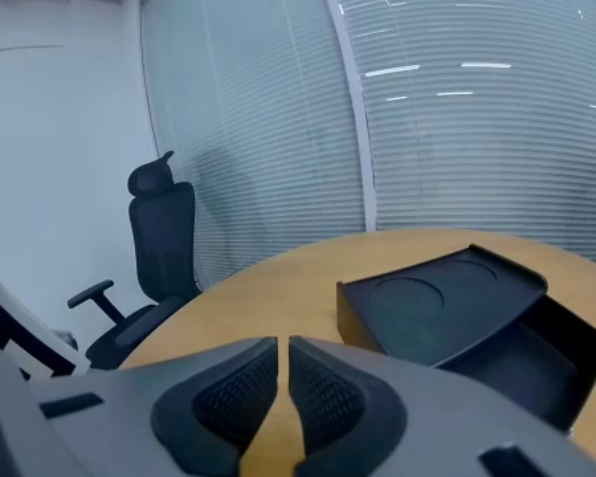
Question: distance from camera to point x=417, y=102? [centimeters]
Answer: 47.3cm

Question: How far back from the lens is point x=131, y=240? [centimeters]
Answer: 96.3cm

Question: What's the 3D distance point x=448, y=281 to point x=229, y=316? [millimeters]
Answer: 334mm

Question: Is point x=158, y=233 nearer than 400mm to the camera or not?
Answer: nope

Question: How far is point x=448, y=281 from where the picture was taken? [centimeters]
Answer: 21.3cm

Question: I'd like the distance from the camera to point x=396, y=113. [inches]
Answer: 20.0in

